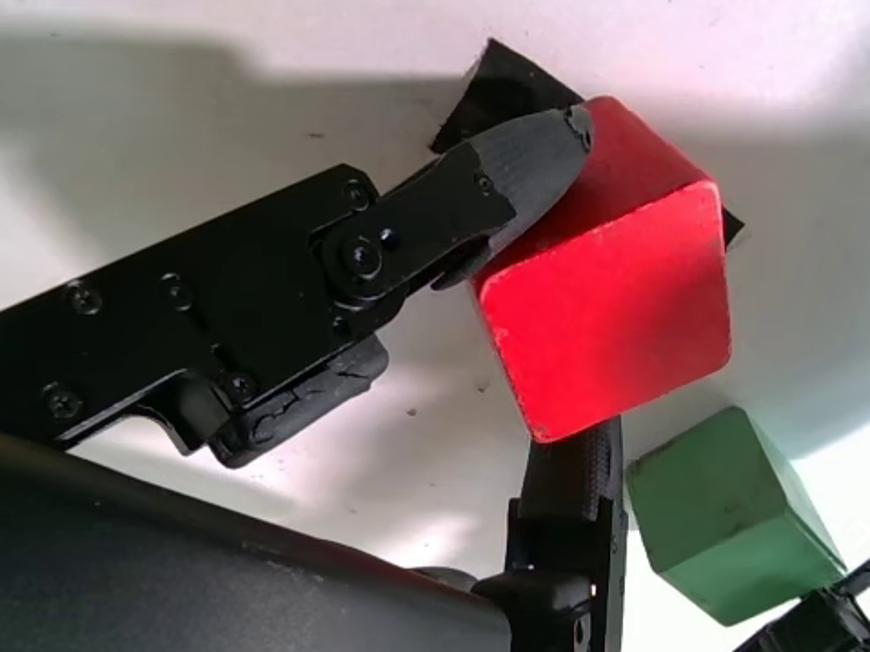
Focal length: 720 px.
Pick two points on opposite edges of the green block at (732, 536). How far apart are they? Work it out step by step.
Actual size ≈ 6.3 cm
Edge pixels: (680, 435), (770, 607)
Apparent size = √((770 - 680)² + (607 - 435)²) = 194 px
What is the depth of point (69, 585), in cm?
5.4
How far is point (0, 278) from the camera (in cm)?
19.5
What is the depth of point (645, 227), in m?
0.126
